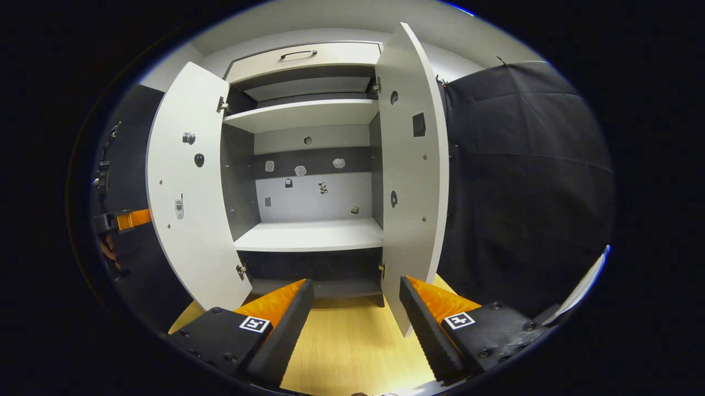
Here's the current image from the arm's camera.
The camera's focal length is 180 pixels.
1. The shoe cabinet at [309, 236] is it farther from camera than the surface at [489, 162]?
No.
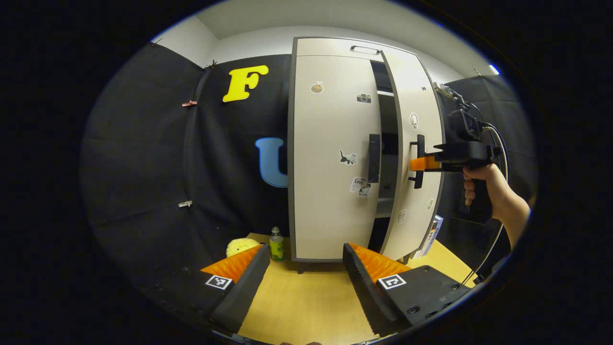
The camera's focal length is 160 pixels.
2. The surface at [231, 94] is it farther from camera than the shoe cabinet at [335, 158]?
Yes.
